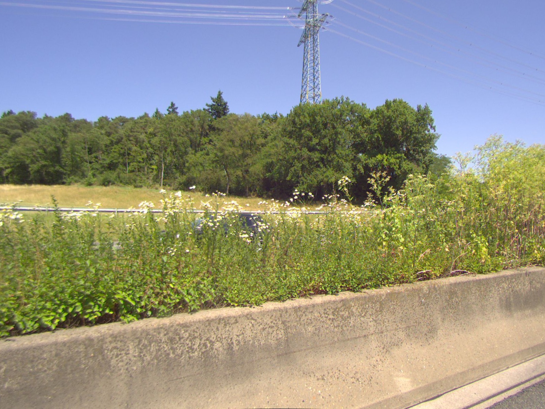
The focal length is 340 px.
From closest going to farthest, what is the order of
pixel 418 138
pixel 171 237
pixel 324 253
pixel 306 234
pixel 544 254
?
pixel 171 237, pixel 324 253, pixel 306 234, pixel 544 254, pixel 418 138

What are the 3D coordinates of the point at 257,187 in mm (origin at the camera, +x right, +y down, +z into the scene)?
(-3069, -3301, 70188)

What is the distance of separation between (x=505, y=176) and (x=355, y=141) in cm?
6389

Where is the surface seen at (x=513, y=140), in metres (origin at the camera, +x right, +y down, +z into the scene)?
(3.83, -0.97, 5.21)

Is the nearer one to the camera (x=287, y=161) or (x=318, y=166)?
(x=318, y=166)

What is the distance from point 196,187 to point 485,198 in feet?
244

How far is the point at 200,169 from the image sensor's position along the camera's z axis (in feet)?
252

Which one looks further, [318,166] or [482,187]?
[318,166]

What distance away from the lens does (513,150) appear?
5082 mm

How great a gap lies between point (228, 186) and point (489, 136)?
69.2 metres

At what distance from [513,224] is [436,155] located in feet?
255

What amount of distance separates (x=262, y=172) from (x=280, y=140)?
9.76 meters

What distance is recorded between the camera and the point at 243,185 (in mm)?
70768

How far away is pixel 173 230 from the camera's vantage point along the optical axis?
9.76ft

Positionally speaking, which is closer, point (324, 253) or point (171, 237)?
point (171, 237)

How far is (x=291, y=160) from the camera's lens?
59.4 meters

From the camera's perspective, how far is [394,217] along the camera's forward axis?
156 inches

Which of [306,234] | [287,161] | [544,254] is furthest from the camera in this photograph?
[287,161]

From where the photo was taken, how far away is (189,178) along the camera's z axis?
79.8 m

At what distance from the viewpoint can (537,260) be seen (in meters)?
4.23

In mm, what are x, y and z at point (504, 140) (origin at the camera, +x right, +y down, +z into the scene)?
(3648, -960, 5151)

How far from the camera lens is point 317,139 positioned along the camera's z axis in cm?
6049

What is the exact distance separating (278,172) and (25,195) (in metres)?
48.6
